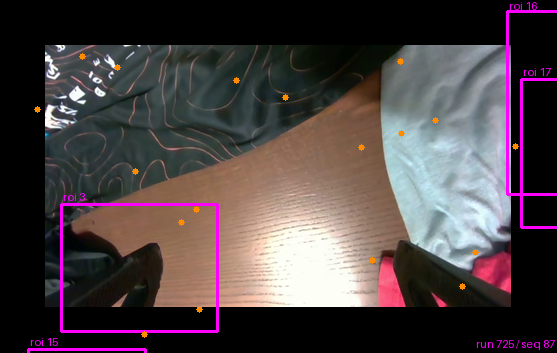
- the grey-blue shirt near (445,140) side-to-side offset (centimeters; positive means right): 13
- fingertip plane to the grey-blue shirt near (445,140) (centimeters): 11
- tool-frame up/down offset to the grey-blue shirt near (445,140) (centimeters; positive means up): 2
